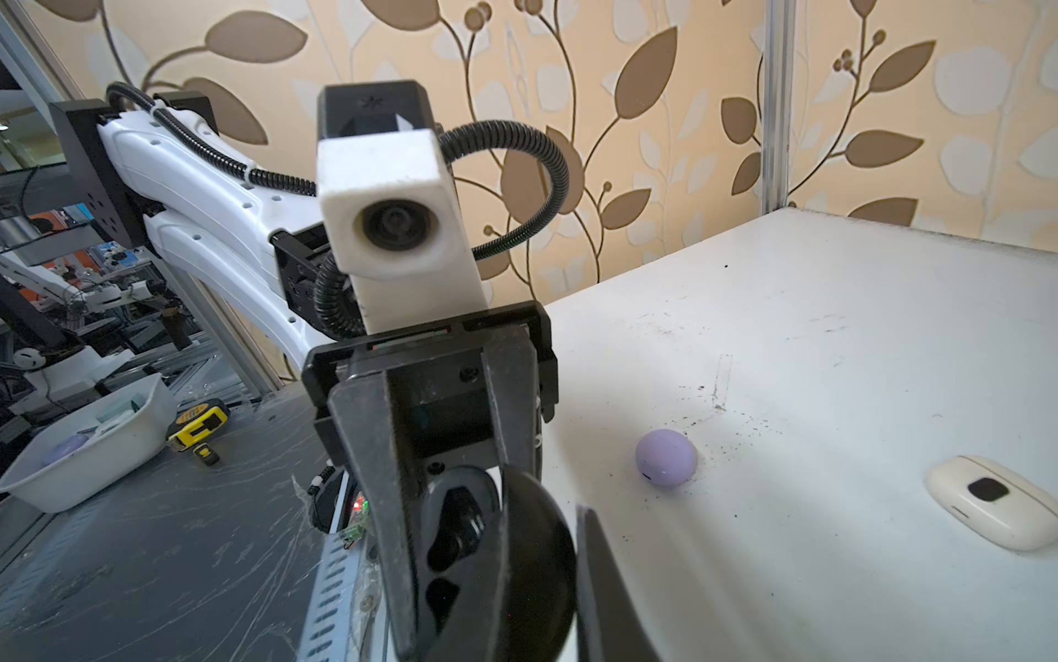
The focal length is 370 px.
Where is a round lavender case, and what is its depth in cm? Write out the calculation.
Location: (665, 457)
Opposite edges: (635, 458), (696, 458)
Size in pixels = 696 - 635 = 61 px
Physical size ≈ 4.9 cm
Distance = focal length * physical size / size in pixels = 370 * 4.9 / 61 = 29.7 cm
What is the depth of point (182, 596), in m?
0.348
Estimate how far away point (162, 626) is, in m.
0.329
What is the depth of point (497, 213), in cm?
64.4
